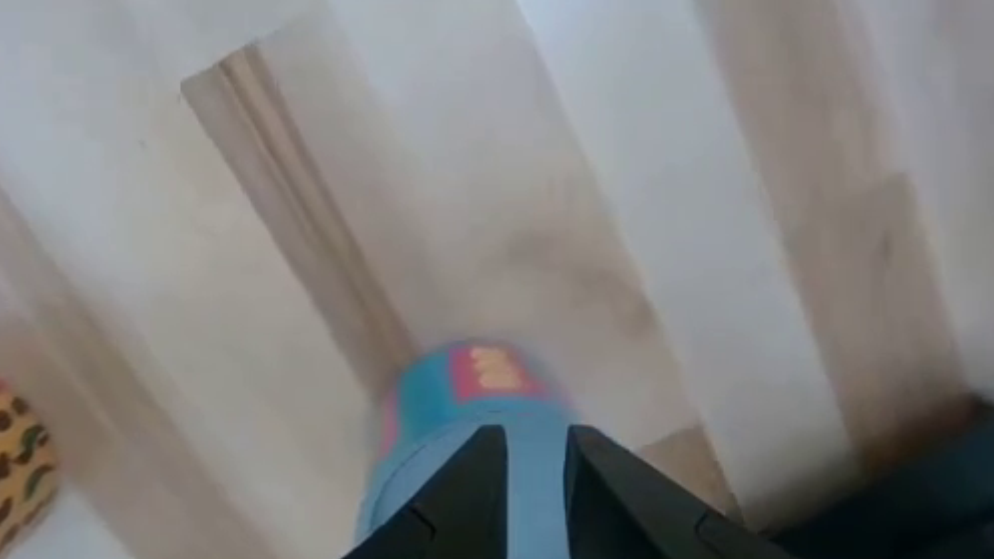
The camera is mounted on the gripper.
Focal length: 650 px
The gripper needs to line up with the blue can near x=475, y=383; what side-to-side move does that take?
My estimate is 1.1 centimeters left.

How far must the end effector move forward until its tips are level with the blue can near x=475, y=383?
4.8 centimeters from the fingertips.

